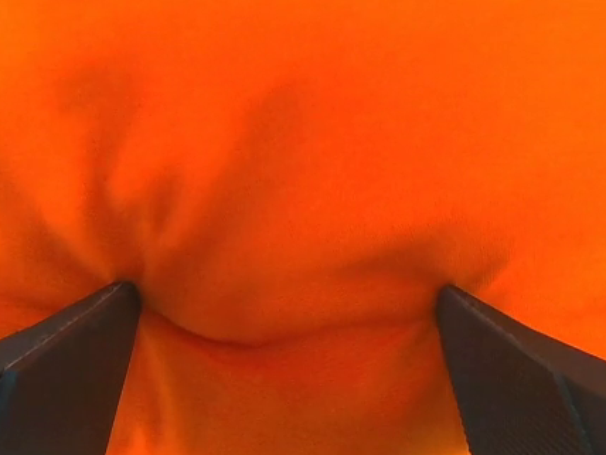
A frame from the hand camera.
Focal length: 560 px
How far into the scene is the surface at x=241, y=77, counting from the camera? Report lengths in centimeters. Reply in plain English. From the viewpoint of this photo, the surface at x=241, y=77 is 12.1cm away.
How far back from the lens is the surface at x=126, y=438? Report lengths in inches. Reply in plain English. From the lens, the surface at x=126, y=438 is about 5.7in away.
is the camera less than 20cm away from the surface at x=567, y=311 yep
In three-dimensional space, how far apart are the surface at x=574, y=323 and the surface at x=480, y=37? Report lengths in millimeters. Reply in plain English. The surface at x=480, y=37 lies at a distance from the surface at x=574, y=323 of about 76mm.
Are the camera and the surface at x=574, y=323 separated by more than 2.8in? yep
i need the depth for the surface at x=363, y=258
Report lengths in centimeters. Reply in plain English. The surface at x=363, y=258 has a depth from the camera of 13.2cm.
